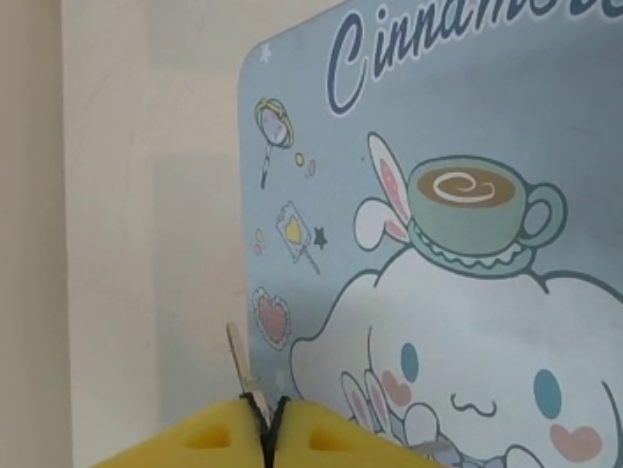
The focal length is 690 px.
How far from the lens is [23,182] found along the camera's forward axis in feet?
2.405

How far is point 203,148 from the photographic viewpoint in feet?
1.333

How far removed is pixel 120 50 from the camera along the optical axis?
1.719 feet

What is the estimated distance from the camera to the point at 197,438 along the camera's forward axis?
0.080 metres

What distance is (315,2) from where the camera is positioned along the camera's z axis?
0.992 ft

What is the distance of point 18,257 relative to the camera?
0.733 metres

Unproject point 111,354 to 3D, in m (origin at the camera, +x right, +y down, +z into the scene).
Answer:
(-0.167, 0.100, 0.573)

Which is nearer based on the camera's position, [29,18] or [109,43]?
[109,43]

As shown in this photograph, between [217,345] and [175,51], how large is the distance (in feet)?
0.620

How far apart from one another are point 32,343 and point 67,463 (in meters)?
0.143

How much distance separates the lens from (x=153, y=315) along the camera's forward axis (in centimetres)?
48.6

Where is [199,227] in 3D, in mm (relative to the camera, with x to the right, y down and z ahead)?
(-68, -4, 416)

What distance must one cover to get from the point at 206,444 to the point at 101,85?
1.774 ft

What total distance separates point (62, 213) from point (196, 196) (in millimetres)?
400

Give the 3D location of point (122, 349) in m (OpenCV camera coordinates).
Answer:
(-0.152, 0.092, 0.550)

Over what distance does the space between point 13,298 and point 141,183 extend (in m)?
0.325

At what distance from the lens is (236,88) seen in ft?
1.210

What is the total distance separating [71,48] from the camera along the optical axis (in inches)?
25.58

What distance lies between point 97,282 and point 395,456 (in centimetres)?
55.8
